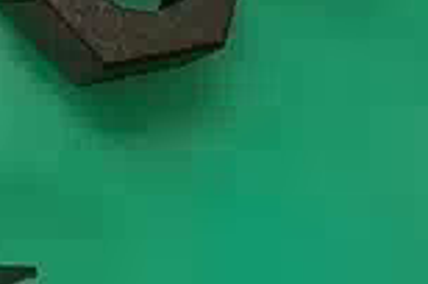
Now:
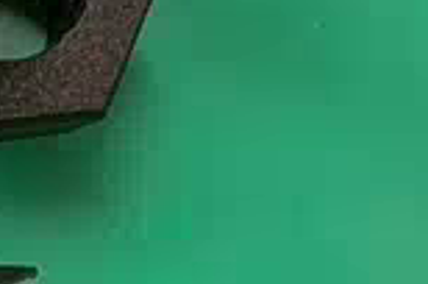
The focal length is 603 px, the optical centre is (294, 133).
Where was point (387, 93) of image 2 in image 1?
[427, 14]
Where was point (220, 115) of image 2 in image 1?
[294, 43]
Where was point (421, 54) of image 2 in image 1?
out of view
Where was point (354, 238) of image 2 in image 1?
[408, 137]
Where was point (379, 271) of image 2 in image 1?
out of view
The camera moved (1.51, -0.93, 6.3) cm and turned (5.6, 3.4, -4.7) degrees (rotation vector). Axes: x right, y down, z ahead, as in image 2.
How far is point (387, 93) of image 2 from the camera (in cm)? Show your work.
In image 1: (427, 14)
Lens distortion: small
Corrected for the turn = (427, 14) rotated by (-5.6, -3.4, 4.7) degrees = (395, 85)
Shift in x = 395 - 387 = 8 px, too small to triangulate
Estimated depth ≈ 31.0 cm
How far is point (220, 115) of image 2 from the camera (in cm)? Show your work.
In image 1: (294, 43)
Lens distortion: small
Corrected for the turn = (294, 43) rotated by (-5.6, -3.4, 4.7) degrees = (263, 101)
Shift in x = 263 - 220 = 43 px
Pixels from centre = 263 - 294 = -31 px
Depth = (focal length × move right - pixels from centre × move ahead) / shift = (603 × 1.51 - (-31) × 6.3) / 43 = (910.53 - (-195.3)) / 43 = 1105.83 / 43 = 25.7 cm
